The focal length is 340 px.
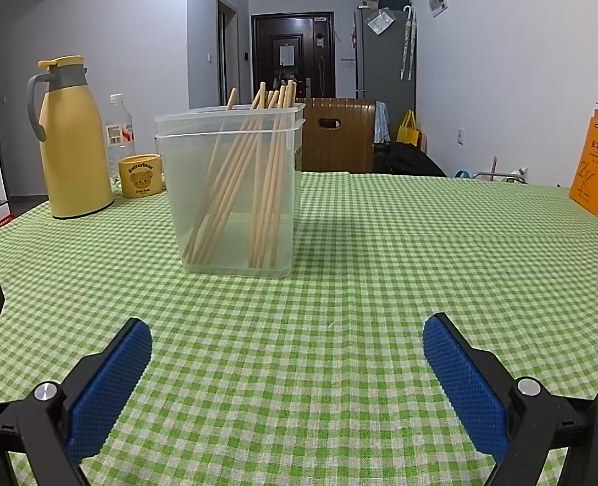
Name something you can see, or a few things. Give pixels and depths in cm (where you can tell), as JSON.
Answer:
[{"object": "water bottle", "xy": [120, 138]}, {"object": "chopsticks", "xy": [258, 203], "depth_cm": 33.0}]

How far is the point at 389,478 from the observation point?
6.14 inches

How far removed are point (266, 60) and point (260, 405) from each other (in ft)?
16.415

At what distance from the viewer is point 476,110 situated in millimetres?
1533

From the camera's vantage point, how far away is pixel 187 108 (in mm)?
2609

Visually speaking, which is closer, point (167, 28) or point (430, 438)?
point (430, 438)

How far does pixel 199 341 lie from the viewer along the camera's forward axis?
273mm

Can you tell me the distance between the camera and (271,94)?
413 mm

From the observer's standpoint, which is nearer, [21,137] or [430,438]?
[430,438]

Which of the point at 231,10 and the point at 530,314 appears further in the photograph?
the point at 231,10

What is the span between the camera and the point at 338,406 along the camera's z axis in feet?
0.695

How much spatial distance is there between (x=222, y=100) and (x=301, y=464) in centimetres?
383.9

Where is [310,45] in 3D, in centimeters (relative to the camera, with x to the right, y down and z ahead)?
(18.6, -278.0, 422.8)

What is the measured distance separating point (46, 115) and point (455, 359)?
68.9 centimetres

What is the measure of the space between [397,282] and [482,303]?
9.6 cm

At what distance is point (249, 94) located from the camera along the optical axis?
4463mm

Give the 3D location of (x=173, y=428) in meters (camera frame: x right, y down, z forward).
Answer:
(-0.081, 0.124, 0.188)

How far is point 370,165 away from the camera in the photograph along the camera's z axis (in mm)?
1357
